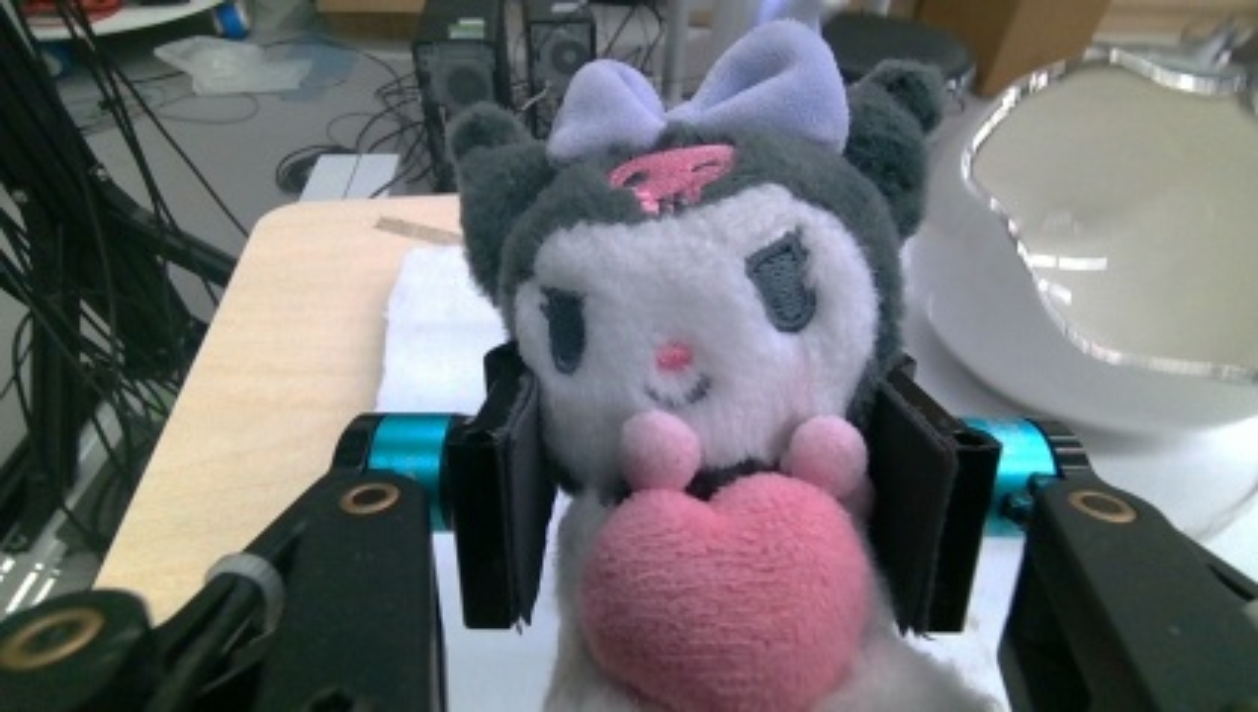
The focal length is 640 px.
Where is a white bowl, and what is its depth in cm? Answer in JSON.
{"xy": [1084, 244], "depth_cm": 26.5}
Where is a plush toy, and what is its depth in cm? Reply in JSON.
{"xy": [683, 232], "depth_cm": 7.7}
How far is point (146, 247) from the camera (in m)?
0.961
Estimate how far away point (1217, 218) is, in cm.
24.4
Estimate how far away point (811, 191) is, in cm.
7.8
